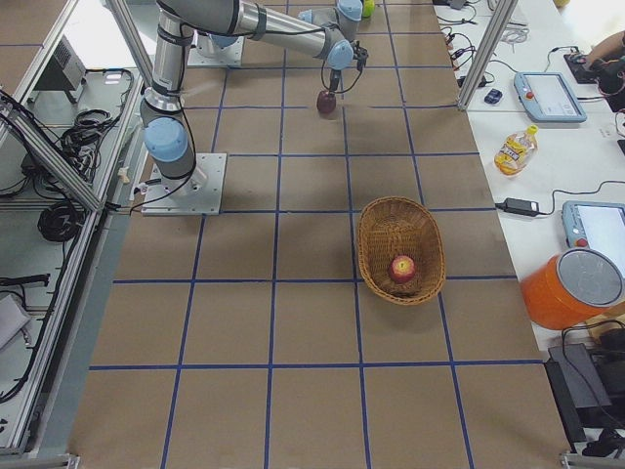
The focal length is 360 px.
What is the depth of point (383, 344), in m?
0.97
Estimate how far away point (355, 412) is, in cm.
89.1
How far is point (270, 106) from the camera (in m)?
1.42
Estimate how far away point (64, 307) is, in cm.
172.1
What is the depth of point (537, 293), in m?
1.00
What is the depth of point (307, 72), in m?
1.52
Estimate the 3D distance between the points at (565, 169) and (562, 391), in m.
0.84
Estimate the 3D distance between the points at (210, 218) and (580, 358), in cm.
112.1
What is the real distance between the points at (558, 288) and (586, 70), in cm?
122.8
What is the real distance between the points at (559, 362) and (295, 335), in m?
0.70
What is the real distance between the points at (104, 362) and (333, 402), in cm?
61.0
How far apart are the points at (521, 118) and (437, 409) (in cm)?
121.6
